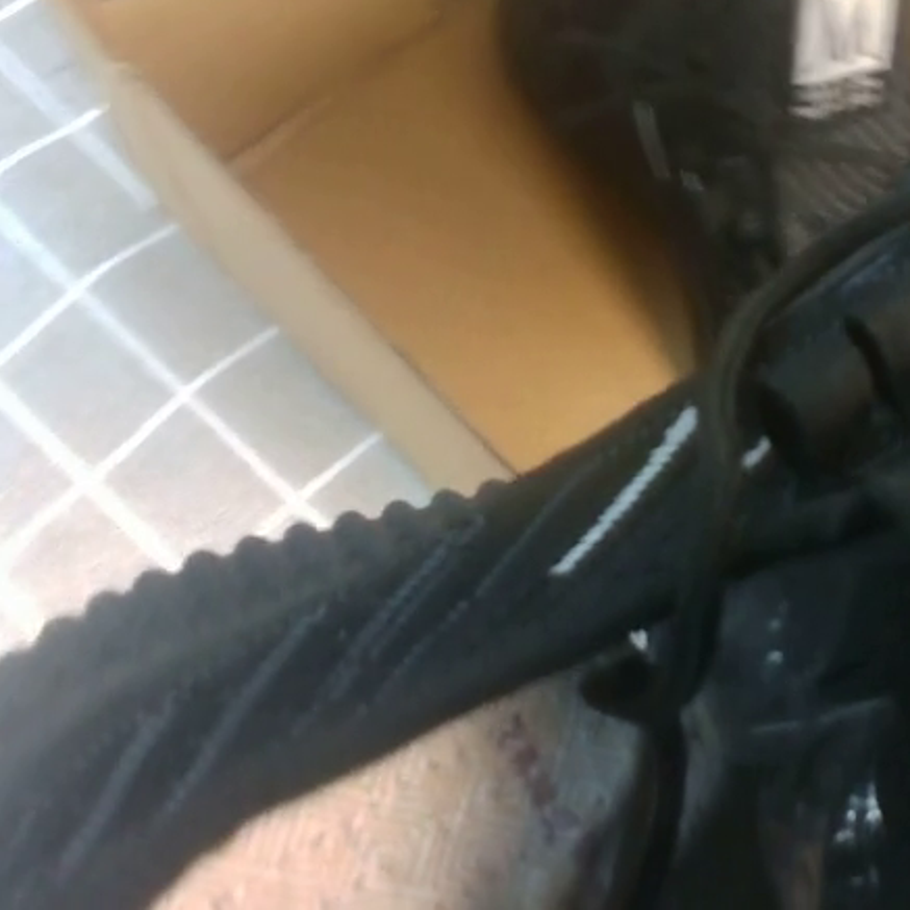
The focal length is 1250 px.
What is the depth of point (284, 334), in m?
0.408
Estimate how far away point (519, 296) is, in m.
0.425
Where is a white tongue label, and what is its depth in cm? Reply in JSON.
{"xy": [850, 13], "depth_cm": 33.6}
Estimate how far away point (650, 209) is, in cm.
41.6
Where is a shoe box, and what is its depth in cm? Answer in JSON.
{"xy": [296, 65], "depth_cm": 40.9}
